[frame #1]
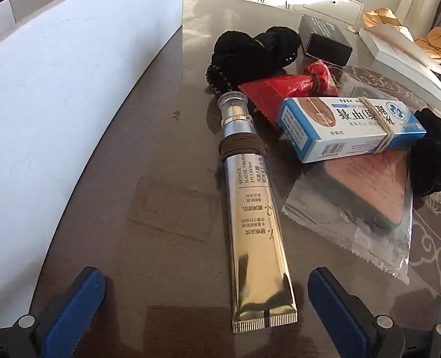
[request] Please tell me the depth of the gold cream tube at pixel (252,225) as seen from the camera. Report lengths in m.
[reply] 0.120
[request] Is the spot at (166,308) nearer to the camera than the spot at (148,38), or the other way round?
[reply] spot at (166,308)
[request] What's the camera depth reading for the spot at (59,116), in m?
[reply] 0.103
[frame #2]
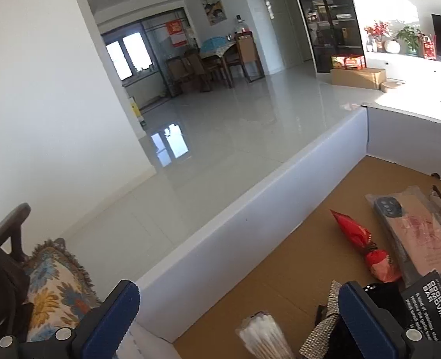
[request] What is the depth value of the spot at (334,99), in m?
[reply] 2.264
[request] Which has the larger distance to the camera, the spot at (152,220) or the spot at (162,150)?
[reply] spot at (162,150)
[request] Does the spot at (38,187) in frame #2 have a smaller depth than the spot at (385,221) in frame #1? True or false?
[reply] false
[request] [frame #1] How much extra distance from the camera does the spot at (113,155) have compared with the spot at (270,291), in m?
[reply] 0.046
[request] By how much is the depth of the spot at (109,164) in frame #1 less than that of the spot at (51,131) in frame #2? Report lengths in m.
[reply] 1.163
